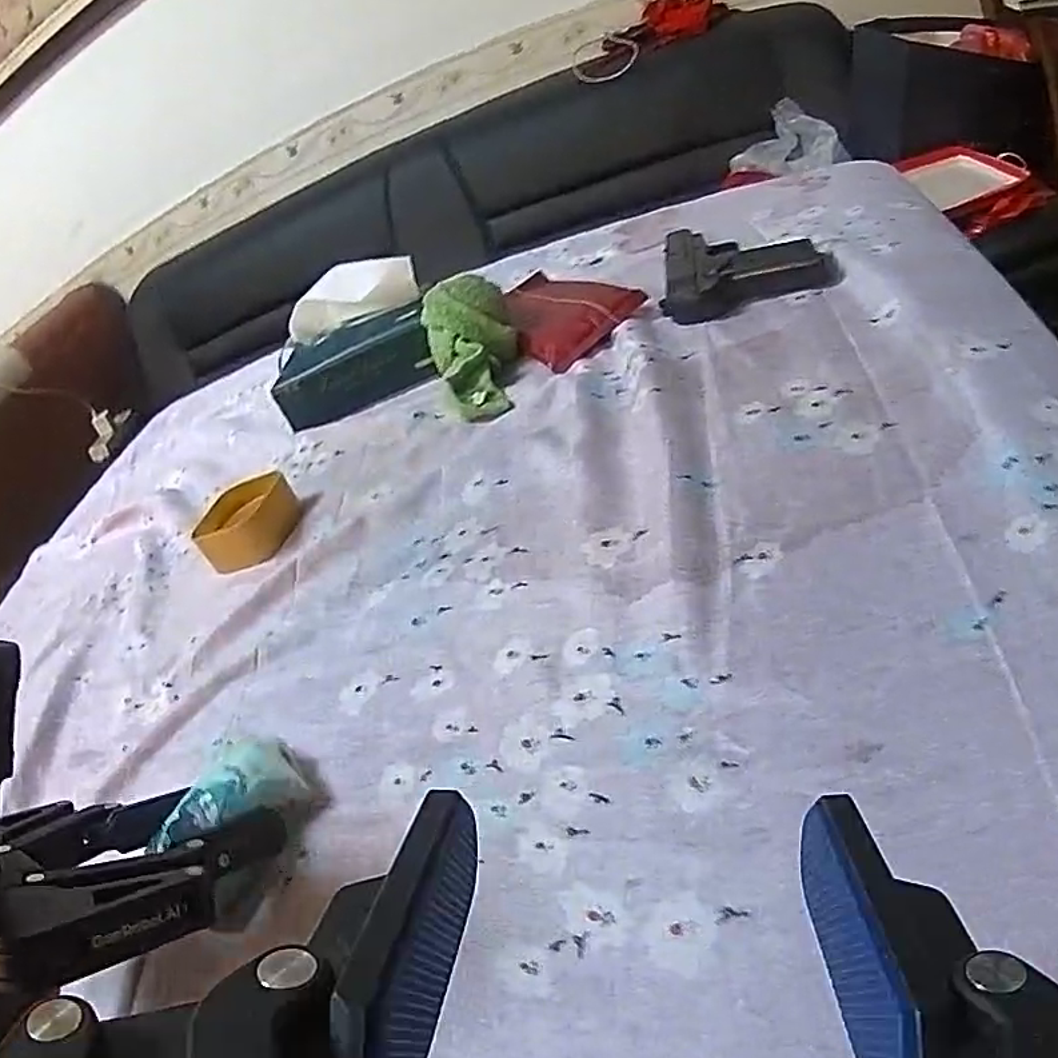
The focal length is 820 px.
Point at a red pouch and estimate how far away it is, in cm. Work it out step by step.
Pixel: (578, 315)
Endpoints: (518, 340), (624, 286)
Apparent span = √((624 − 518)² + (340 − 286)²) = 119 px
Actual span ≈ 8.4 cm
Distance = focal length × actual span ÷ apparent span = 820 × 8.4 ÷ 119 = 57.9 cm
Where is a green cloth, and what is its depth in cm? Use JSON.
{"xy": [467, 339], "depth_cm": 54.0}
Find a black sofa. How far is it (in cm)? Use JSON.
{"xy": [625, 119], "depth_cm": 137.4}
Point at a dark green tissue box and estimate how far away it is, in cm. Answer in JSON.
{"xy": [351, 359], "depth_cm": 58.3}
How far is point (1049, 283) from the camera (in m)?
0.954
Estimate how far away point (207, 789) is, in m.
0.293
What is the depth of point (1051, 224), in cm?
95.3
